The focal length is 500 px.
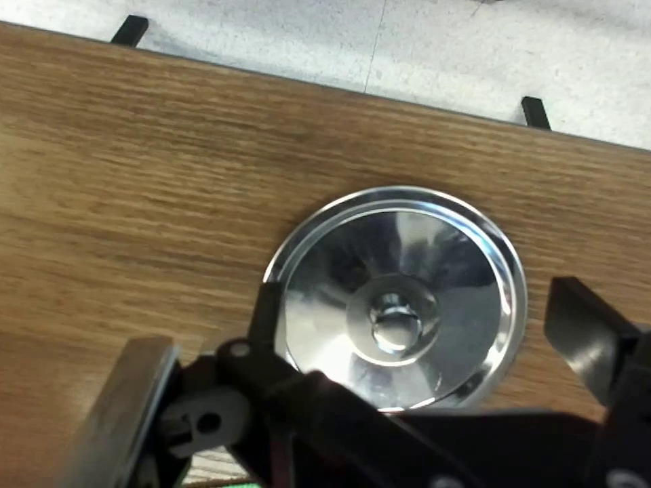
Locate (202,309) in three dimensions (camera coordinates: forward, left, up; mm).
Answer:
(185, 45, -24)

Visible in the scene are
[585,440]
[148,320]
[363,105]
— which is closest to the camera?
[585,440]

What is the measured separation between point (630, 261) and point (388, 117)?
4.11 inches

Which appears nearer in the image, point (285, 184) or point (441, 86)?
point (285, 184)

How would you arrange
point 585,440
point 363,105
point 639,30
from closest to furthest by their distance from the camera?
point 585,440 < point 363,105 < point 639,30

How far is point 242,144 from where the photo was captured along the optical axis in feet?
0.551

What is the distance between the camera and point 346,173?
0.561ft

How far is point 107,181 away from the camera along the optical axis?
0.171 m

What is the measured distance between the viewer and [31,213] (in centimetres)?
17.4

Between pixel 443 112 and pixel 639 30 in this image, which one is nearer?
pixel 443 112

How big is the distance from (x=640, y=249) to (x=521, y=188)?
0.052 meters

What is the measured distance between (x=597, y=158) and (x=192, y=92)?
13.9 centimetres

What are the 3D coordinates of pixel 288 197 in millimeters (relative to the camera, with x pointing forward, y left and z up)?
(173, 13, 16)

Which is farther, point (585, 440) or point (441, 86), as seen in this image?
point (441, 86)

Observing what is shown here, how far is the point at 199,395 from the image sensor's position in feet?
0.339

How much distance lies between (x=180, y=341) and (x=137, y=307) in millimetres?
20

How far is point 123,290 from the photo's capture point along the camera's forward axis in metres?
0.182

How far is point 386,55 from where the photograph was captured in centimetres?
83.2

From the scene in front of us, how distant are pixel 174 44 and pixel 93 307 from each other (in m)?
0.767

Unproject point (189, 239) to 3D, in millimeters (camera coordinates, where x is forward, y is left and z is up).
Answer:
(177, 48, 2)

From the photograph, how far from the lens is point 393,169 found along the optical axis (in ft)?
0.560

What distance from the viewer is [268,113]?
0.542 ft

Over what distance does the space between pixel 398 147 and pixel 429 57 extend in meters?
0.736
